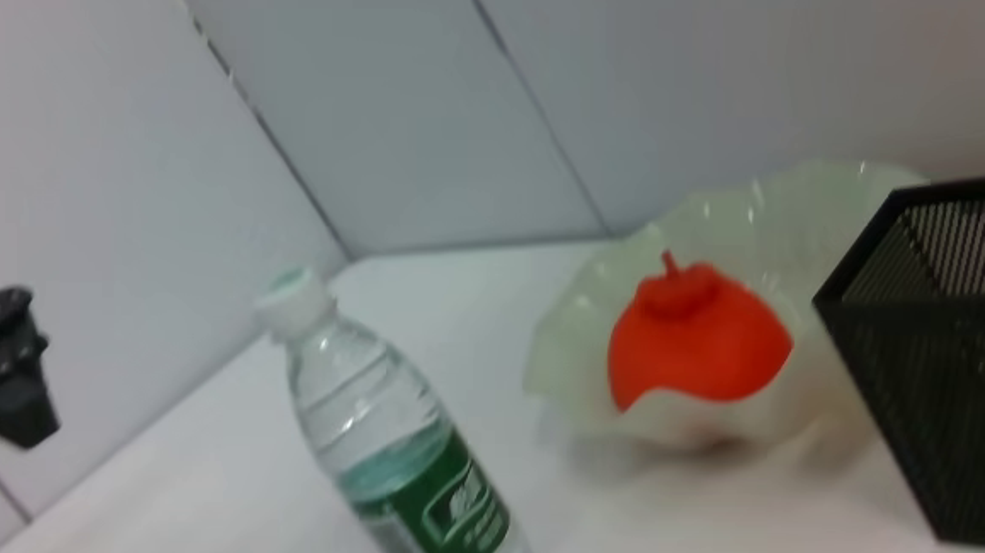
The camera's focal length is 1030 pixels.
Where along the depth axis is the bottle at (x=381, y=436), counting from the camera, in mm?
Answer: It's about 438 mm away.
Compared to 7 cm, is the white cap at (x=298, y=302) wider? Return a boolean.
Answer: false
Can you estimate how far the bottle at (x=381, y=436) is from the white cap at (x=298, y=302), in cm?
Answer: Somewhere around 6.8 cm.
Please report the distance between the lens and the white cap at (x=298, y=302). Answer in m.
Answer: 0.431 m or so.
